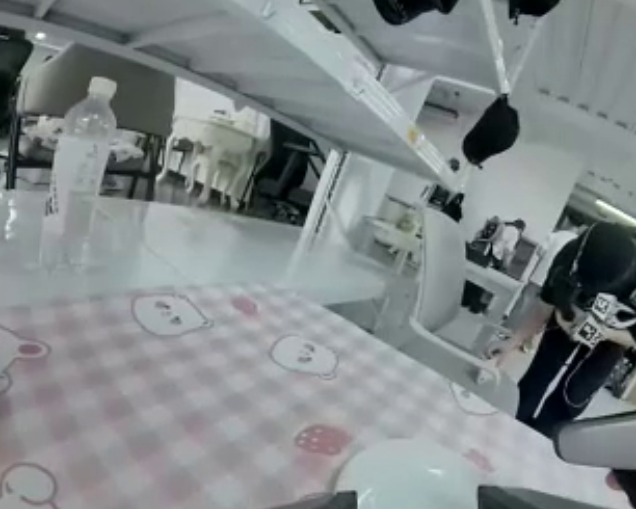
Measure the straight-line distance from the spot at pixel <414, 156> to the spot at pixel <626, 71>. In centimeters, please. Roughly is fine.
The spot at pixel <414, 156> and the spot at pixel <626, 71> are 277cm apart.
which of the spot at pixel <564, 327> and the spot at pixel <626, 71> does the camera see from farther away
Between the spot at pixel <626, 71> and the spot at pixel <564, 327>, the one that lies farther from the camera is the spot at pixel <626, 71>.
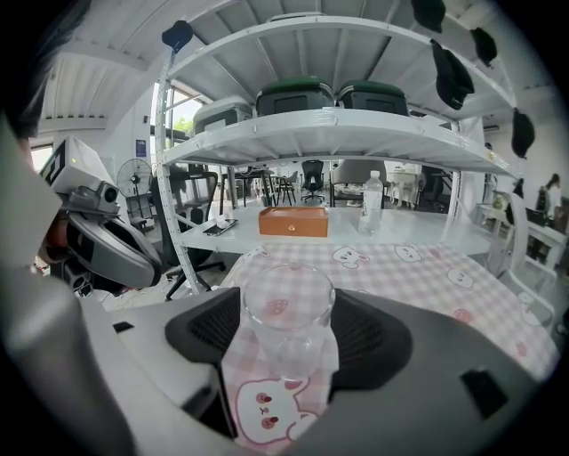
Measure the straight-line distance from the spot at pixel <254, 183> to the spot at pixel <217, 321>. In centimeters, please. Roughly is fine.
The spot at pixel <254, 183> and the spot at pixel <217, 321> are 449cm apart.
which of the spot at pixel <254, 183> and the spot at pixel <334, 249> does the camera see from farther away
Between the spot at pixel <334, 249> and the spot at pixel <254, 183>, the one that lies farther from the camera is the spot at pixel <254, 183>.
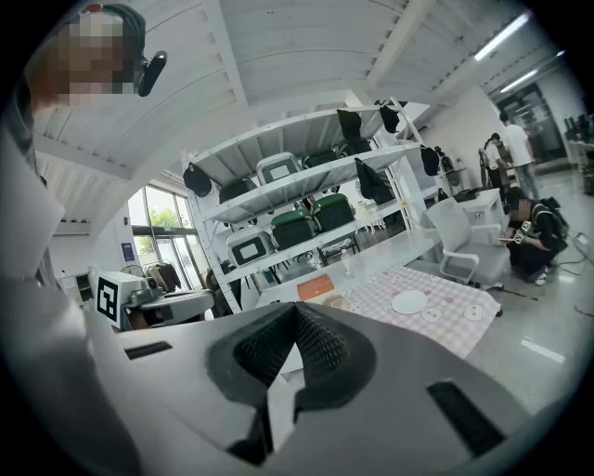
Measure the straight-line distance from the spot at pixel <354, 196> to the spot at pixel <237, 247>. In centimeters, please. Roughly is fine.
The spot at pixel <354, 196> and the spot at pixel <237, 247> are 394cm apart.
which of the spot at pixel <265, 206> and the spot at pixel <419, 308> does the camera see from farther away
Between the spot at pixel <419, 308> and the spot at pixel <265, 206>, the one that lies farther from the camera is the spot at pixel <265, 206>.
